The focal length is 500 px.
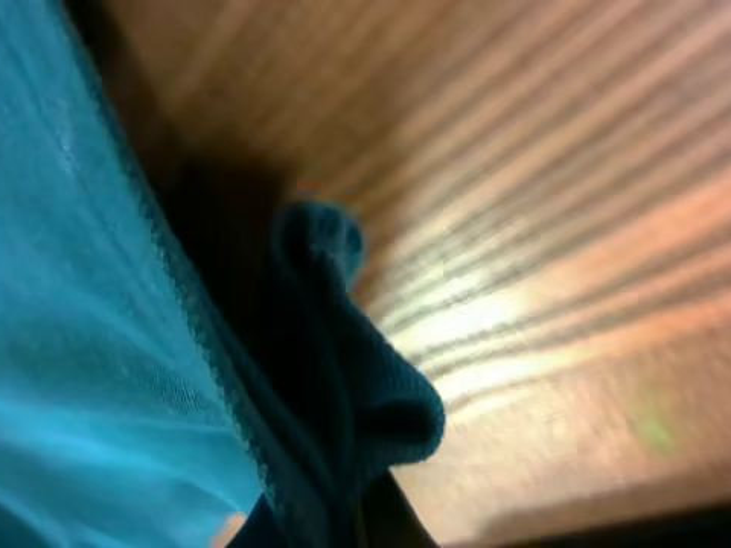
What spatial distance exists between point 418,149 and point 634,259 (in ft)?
0.213

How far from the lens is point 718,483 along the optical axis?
0.584 feet

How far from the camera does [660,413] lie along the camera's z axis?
165mm

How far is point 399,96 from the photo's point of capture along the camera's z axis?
0.404ft

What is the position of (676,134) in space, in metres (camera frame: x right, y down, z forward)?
(0.071, -0.032, 0.115)

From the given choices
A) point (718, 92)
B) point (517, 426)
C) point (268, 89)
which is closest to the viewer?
point (718, 92)

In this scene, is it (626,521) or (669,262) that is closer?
(669,262)

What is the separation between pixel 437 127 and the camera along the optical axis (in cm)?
12.6

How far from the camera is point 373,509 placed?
0.063 meters

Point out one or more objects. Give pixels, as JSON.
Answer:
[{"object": "shirt", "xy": [346, 398]}]

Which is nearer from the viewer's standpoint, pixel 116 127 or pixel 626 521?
pixel 116 127

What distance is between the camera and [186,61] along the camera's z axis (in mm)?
129

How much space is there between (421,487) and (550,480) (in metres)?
0.056

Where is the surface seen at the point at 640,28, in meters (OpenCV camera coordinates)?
(0.057, -0.051, 0.104)

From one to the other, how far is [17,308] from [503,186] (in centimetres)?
20.5

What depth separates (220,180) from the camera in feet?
0.490

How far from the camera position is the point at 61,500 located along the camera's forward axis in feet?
1.079

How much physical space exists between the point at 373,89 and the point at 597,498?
179 millimetres
